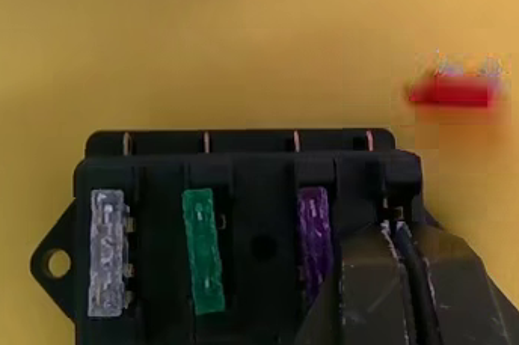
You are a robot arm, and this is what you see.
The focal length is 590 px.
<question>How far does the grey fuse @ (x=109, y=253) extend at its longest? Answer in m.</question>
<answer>0.024 metres.</answer>
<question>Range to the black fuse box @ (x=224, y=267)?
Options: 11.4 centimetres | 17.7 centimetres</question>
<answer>11.4 centimetres</answer>
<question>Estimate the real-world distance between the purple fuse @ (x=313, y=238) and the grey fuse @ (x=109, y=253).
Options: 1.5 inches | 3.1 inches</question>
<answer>1.5 inches</answer>
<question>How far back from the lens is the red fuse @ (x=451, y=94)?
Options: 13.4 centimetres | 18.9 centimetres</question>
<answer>13.4 centimetres</answer>
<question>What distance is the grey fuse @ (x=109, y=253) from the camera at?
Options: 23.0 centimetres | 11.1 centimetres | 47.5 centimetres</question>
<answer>11.1 centimetres</answer>
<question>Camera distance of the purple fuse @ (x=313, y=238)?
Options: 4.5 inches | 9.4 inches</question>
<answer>4.5 inches</answer>
